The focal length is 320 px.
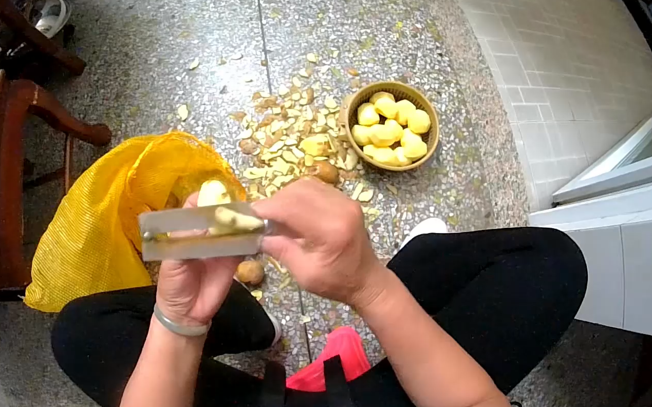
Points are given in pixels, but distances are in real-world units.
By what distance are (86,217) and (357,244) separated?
1.506ft

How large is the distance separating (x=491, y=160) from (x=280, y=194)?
678 millimetres

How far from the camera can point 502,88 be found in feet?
2.622

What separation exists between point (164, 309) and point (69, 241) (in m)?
0.315

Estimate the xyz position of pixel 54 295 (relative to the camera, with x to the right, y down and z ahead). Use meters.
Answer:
(-0.440, 0.149, 0.354)

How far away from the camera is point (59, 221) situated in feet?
1.336

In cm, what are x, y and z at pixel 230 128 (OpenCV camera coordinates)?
(-23.0, -18.3, 72.6)

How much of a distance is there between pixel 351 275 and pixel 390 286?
0.050m

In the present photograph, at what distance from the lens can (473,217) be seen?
2.308ft

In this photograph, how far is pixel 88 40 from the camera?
30.53 inches

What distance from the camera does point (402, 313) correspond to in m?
0.259

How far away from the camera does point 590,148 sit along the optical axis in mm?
790

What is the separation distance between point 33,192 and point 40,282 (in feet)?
1.792

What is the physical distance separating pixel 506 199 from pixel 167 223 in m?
0.774

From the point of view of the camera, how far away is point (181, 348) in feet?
0.842

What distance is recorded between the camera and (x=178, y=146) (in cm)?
59.4

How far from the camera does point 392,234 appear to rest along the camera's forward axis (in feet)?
2.281

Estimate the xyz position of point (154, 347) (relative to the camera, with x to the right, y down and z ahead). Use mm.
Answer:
(-163, 139, 247)
